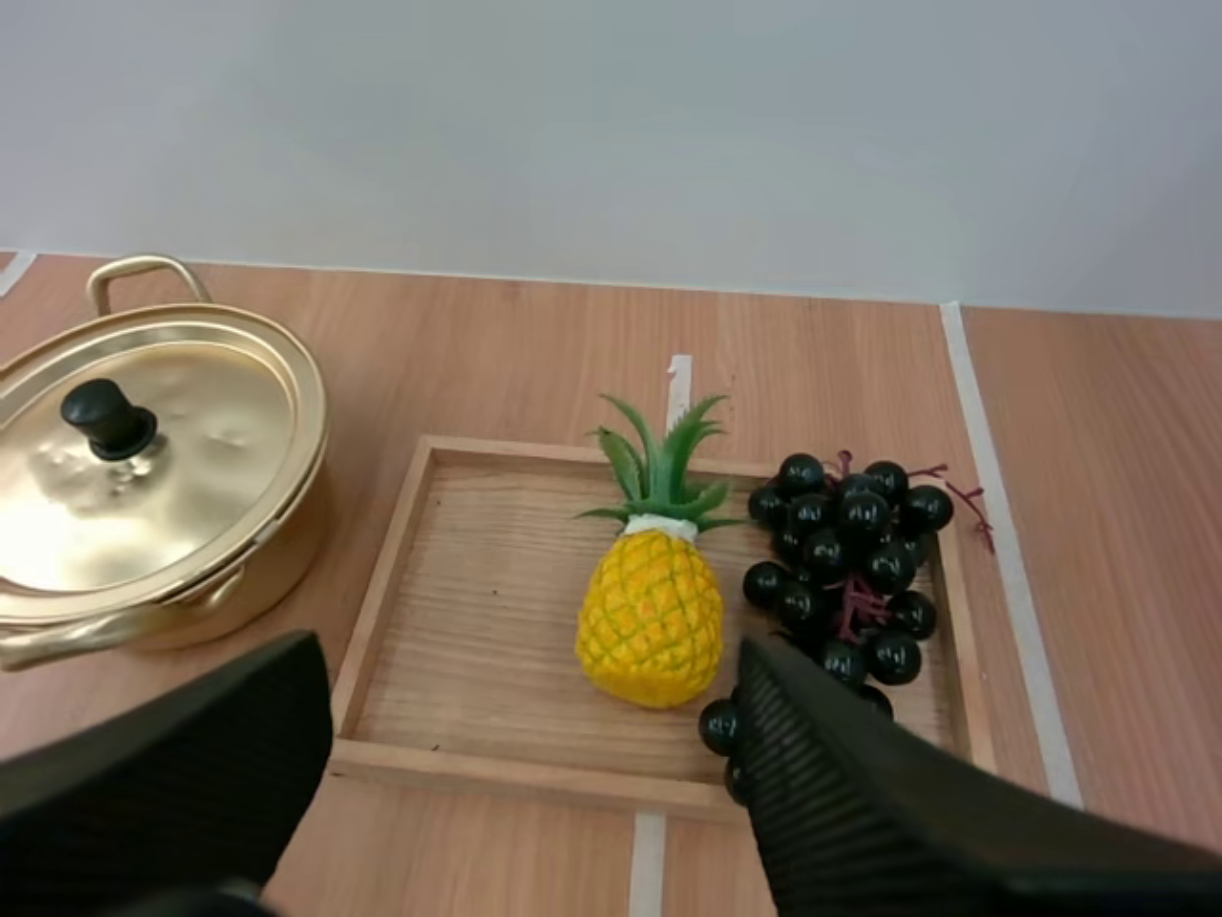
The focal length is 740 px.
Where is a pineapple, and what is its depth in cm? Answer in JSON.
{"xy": [652, 612], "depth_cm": 27.1}
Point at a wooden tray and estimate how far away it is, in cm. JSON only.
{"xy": [464, 692], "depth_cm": 31.3}
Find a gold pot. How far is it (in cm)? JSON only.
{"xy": [163, 428], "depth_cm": 31.4}
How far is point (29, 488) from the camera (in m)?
0.300
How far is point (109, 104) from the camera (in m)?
0.404
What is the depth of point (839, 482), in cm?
32.4
